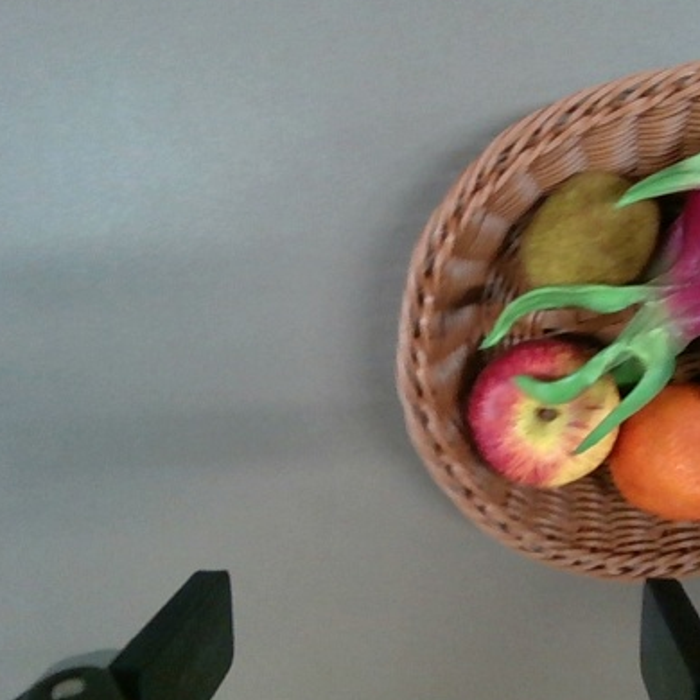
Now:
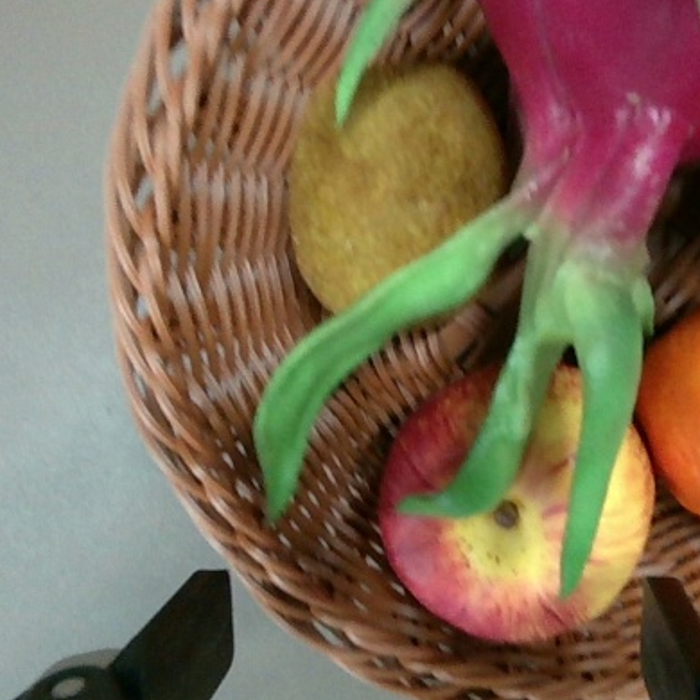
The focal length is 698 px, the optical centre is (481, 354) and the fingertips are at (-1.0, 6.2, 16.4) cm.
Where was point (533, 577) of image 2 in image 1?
[541, 449]
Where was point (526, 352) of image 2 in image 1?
[616, 351]
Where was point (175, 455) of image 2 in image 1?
[419, 283]
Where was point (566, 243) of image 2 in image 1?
[664, 319]
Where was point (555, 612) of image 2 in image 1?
[538, 472]
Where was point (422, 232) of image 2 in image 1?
[599, 269]
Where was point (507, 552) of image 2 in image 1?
[535, 431]
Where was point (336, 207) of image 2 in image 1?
[572, 231]
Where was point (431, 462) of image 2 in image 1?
[534, 369]
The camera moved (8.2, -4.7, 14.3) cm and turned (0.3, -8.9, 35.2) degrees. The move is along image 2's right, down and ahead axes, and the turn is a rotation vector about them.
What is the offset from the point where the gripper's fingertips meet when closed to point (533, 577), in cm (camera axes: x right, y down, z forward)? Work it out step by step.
In image 1: (541, 449)
Lens distortion: small
Without the rotation = (541, 449) rotated by (-0.3, 8.9, -35.2) degrees = (693, 369)
Parallax in y = 369 − 577 = -208 px
Pixels from centre = 369 − 354 = 15 px
Depth = (focal length × move down − pixels from centre × move ahead) / parallax = (698 × (-4.7) − 15 × 14.3) / (-208) = (-3280.6 − 214.5) / (-208) = -3495.1 / (-208) = 16.8 cm
Right of the camera = (x − centre x) × depth / focal length = (533 − 481) × 16.8 / 698 = 1.3 cm
Down from the camera = (y − centre y) × depth / focal length = (577 − 354) × 16.8 / 698 = 5.4 cm
Offset = (right, down, depth) − fingertips = (1.3, 5.4, 16.8) − (-1.0, 6.2, 16.4) = (2.3, -0.8, 0.4) cm
Between the fingers? maybe
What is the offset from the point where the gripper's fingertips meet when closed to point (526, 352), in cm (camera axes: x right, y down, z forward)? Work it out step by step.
In image 1: (616, 351)
Lens distortion: small
Without the rotation = (616, 351) rotated by (-0.3, 8.9, -35.2) degrees = (699, 241)
Parallax in x = 699 − 526 = 173 px
Pixels from centre = 699 − 481 = 218 px
Depth = (focal length × move right − pixels from centre × move ahead) / parallax = (698 × 8.2 − 218 × 14.3) / 173 = (5723.6 − 3117.4) / 173 = 2606.2 / 173 = 15.1 cm
Right of the camera = (x − centre x) × depth / focal length = (526 − 481) × 15.1 / 698 = 1.0 cm
Down from the camera = (y − centre y) × depth / focal length = (352 − 354) × 15.1 / 698 = 0.0 cm
Offset = (right, down, depth) − fingertips = (1.0, 0.0, 15.1) − (-1.0, 6.2, 16.4) = (2.0, -6.2, -1.3) cm
Between the fingers? no
